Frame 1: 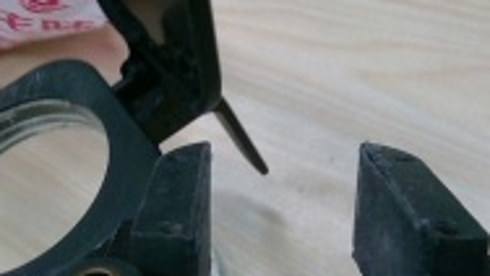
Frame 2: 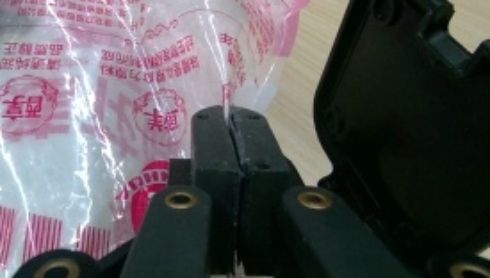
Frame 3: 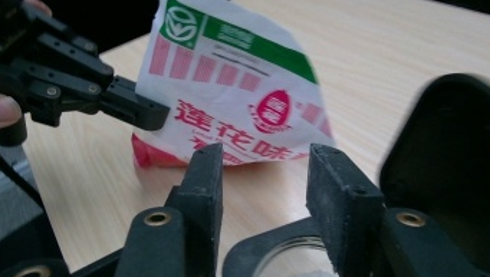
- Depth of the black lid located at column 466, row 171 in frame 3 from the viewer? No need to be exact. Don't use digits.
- Eleven centimetres
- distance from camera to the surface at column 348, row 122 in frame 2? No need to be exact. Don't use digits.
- Fourteen centimetres
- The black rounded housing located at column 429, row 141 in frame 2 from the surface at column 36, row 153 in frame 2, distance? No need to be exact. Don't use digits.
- Thirteen centimetres
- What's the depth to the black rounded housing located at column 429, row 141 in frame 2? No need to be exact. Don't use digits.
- Eleven centimetres
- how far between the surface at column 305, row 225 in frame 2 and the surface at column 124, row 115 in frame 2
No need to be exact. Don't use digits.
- Eleven centimetres
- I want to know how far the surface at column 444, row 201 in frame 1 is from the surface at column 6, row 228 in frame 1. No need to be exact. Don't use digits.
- Twenty-one centimetres
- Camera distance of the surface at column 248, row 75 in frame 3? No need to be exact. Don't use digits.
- Nineteen centimetres
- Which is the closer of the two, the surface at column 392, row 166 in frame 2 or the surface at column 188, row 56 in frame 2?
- The surface at column 392, row 166 in frame 2
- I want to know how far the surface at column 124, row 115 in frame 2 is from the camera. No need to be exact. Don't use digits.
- Fifteen centimetres
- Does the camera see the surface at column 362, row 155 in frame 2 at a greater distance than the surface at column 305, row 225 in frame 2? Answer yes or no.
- Yes
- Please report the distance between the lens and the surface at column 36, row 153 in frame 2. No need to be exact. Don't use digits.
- Fourteen centimetres
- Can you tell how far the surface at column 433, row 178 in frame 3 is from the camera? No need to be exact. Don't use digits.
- Twelve centimetres
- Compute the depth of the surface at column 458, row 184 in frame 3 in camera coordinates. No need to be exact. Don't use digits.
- Eleven centimetres
